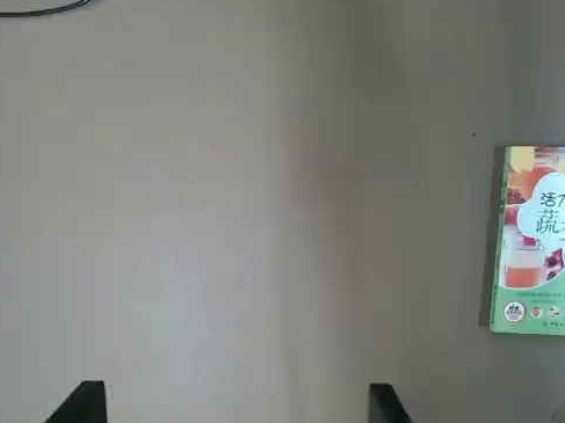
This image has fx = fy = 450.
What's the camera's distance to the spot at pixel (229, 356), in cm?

~58.3cm.

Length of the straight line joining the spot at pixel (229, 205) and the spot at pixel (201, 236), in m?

~0.054m.

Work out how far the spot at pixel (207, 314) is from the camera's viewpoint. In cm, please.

~57.8cm.

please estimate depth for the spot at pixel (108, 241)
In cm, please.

~56.7cm.

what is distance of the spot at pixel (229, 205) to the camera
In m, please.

~0.571m.

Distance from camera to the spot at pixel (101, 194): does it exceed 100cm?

No.

